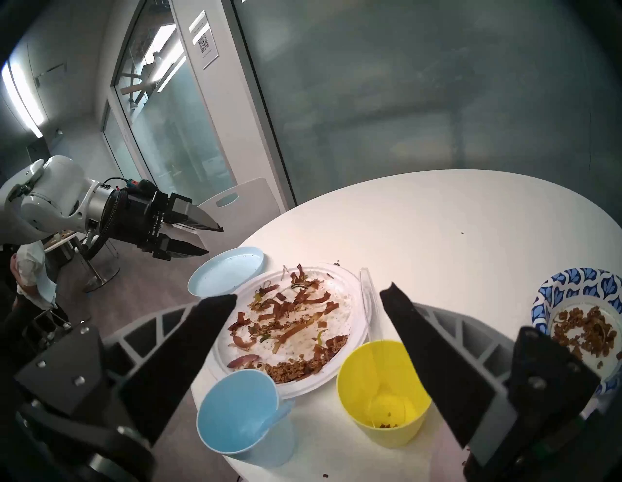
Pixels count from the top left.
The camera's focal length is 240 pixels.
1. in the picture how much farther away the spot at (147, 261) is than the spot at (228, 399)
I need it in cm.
approximately 270.8cm
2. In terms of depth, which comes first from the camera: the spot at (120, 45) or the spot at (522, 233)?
the spot at (522, 233)
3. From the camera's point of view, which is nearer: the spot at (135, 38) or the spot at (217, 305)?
the spot at (217, 305)
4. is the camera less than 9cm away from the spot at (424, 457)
nope
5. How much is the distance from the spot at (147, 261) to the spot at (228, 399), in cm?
approximately 339.2cm
